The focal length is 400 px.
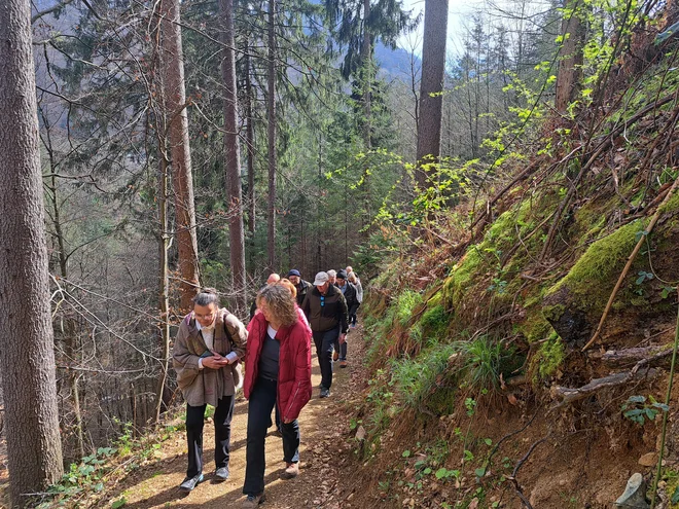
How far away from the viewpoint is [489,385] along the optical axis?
3096mm

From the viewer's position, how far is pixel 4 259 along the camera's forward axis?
4551 millimetres

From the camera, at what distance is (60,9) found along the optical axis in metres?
6.14

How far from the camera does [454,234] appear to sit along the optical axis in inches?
259

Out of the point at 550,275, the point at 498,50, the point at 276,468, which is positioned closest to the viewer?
the point at 550,275

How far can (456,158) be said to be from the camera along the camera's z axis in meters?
7.03

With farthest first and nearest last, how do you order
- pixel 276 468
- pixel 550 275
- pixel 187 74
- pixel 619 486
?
pixel 187 74, pixel 276 468, pixel 550 275, pixel 619 486

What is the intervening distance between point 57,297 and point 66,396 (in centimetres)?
407

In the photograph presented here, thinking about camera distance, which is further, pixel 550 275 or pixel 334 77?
pixel 334 77

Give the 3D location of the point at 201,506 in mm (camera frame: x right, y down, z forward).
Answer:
(-1344, 2449, 3914)

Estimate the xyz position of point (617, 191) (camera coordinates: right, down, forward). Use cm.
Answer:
(198, -45, 287)

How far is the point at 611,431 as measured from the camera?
6.93ft

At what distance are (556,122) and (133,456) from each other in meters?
6.82

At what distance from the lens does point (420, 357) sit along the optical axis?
4504mm

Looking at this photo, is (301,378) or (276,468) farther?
(276,468)

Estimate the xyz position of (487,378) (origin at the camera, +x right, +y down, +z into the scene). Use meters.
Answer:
(1.15, 0.97, 3.12)

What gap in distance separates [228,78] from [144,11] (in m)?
5.95

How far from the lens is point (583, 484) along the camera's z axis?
208 cm

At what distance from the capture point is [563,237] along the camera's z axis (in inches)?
135

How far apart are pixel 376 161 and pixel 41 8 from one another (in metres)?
14.5

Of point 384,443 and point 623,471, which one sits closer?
point 623,471

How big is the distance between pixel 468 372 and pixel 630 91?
10.8ft

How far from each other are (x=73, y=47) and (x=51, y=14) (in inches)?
86.7
